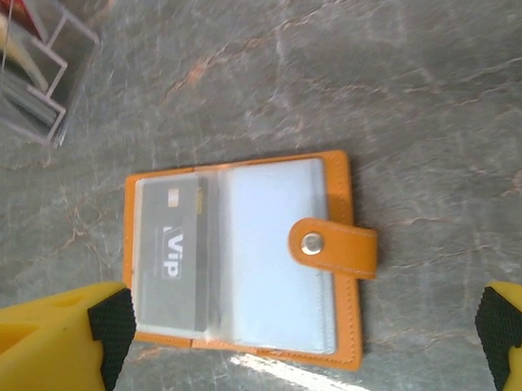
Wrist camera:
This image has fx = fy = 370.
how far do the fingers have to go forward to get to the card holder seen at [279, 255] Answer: 0.082 meters
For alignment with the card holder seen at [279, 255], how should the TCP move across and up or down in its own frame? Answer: Left by 0.013 meters; down by 0.056 meters
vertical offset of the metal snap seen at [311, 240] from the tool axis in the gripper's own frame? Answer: Down by 0.033 meters
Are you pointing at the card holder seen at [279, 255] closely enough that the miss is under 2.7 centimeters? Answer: No
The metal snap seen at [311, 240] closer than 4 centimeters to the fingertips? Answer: No
